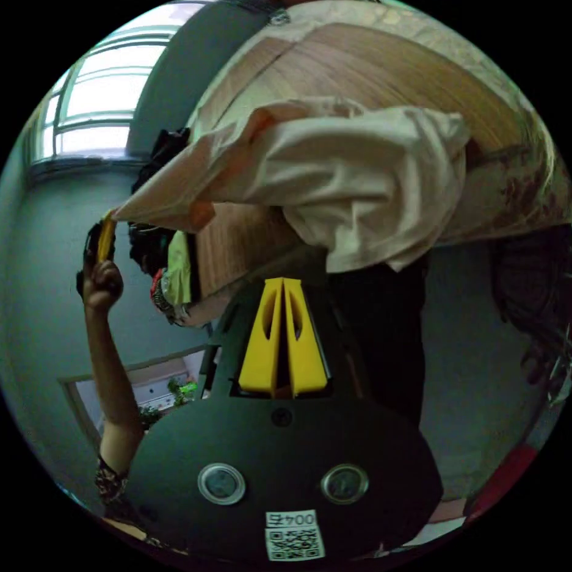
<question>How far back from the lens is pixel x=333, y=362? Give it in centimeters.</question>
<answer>6.6cm</answer>
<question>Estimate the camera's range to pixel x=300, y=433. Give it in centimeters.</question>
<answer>4.0cm</answer>
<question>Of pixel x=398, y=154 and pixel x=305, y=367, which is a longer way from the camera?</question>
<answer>Pixel x=398, y=154</answer>
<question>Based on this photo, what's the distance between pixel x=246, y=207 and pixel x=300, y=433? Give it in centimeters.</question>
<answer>42.2cm</answer>
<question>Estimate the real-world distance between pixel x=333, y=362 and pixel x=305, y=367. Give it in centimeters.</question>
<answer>1.2cm</answer>
